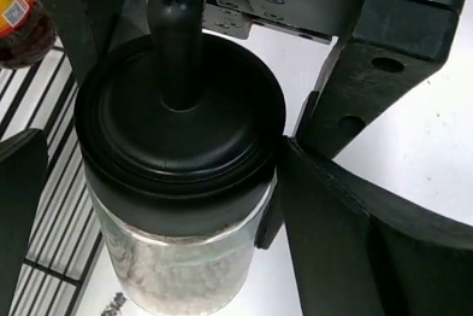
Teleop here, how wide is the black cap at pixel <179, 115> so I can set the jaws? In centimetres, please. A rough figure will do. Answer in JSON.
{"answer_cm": 6}
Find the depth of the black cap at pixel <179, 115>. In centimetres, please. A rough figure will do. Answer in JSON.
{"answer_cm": 13}
